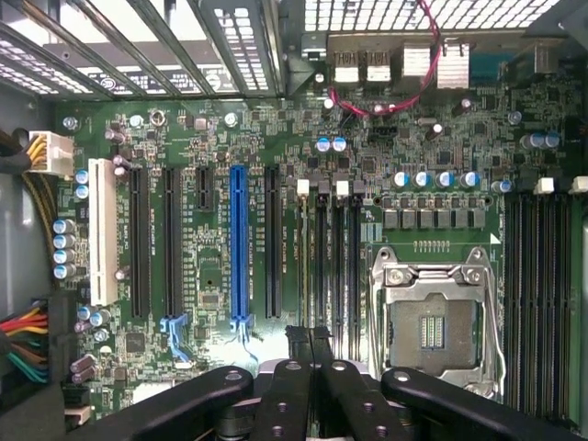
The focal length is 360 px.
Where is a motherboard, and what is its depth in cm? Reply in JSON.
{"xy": [235, 220], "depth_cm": 21.7}
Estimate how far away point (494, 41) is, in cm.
19.1
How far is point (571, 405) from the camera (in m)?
0.217
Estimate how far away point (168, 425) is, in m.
0.079
